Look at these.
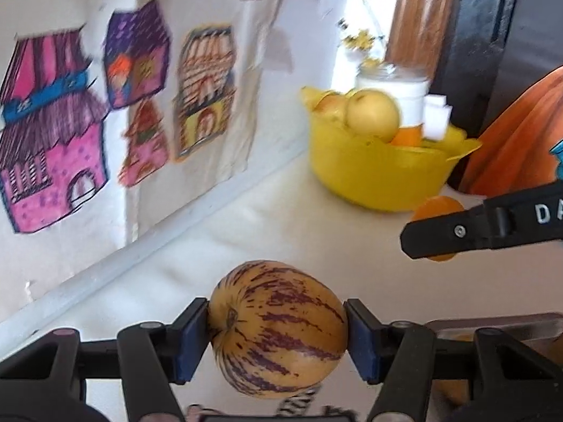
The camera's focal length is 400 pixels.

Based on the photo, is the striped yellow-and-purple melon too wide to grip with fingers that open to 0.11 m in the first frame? no
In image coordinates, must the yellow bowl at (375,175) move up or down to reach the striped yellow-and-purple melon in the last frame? down
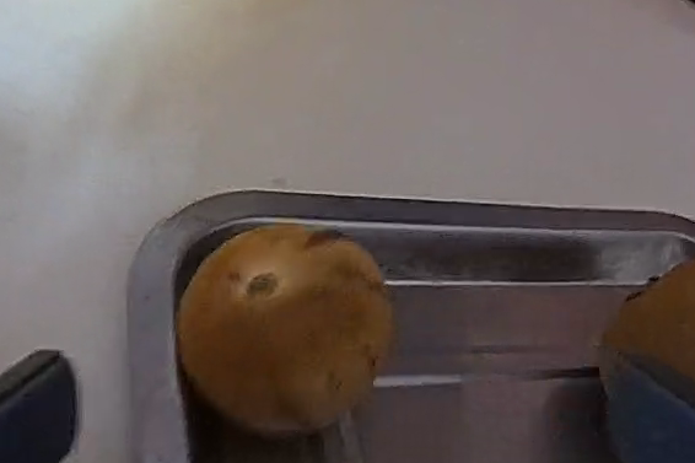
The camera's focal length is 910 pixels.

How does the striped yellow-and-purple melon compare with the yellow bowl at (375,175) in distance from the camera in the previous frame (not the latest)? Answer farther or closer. closer
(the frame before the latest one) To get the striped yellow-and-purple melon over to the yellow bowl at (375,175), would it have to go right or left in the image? right
